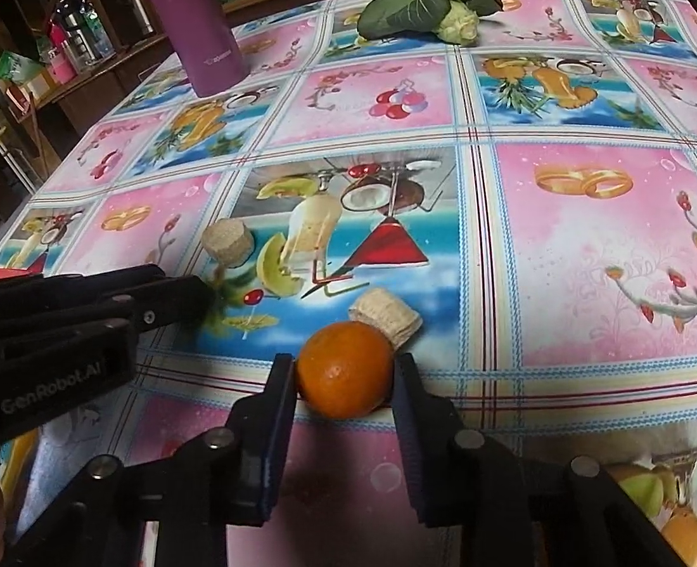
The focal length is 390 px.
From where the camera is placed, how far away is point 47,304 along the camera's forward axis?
0.134 meters

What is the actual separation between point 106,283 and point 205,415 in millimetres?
76

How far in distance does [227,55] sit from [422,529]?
16.12 inches

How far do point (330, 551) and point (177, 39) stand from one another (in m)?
0.421

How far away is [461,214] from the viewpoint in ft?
0.553

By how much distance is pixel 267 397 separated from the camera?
0.095m

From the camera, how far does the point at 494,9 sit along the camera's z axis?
0.938 ft

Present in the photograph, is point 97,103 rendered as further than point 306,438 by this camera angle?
Yes

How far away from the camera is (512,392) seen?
0.117 m

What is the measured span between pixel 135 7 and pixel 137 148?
1345mm

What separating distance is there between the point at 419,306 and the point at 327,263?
0.153 ft

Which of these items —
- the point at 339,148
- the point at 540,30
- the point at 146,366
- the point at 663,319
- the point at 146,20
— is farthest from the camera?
the point at 146,20

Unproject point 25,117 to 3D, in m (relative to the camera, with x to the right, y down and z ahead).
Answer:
(-1.568, -0.792, 1.278)

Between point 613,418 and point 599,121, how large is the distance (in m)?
0.180

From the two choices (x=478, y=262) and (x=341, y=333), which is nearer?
(x=341, y=333)

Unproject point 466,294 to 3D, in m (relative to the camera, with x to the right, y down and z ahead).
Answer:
(0.044, 0.004, 0.144)

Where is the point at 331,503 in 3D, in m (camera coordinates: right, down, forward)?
(-0.005, 0.069, 0.109)

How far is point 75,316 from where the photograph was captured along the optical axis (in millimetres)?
103

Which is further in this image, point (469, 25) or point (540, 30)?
point (540, 30)

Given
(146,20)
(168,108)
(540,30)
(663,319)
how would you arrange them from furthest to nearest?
(146,20), (168,108), (540,30), (663,319)

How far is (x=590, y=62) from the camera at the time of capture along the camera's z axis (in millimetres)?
238

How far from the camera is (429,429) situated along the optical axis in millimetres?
84

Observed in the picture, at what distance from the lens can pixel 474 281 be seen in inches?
5.75
